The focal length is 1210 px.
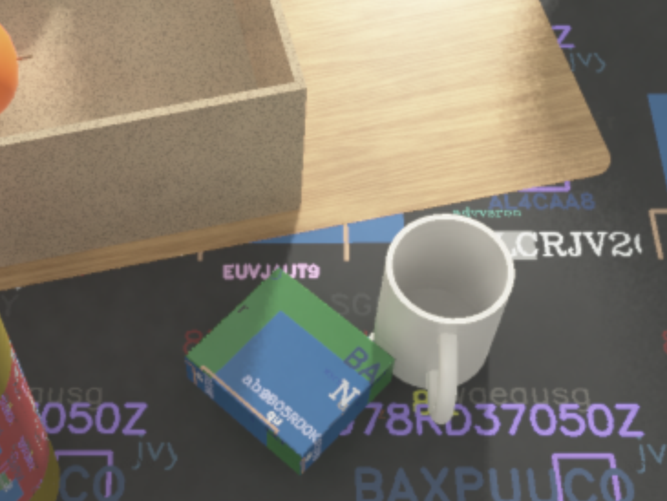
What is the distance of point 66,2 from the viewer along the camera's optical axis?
2.690 feet

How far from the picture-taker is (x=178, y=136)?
65.0cm

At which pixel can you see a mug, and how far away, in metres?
(444, 286), 0.715 metres

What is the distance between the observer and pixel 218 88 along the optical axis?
788 millimetres

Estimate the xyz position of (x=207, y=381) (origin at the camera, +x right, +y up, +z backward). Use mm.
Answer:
(-69, -72, -663)

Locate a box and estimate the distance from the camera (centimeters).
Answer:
[289,370], 65.9 centimeters

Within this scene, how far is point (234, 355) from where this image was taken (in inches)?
26.05

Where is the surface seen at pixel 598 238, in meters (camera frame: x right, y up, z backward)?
(0.157, 0.007, -0.748)

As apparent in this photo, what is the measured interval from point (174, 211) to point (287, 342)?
11.1 centimetres

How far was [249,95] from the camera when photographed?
0.640 meters

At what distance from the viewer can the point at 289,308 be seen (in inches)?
26.71

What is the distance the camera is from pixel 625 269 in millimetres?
738

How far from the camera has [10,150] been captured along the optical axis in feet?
2.040
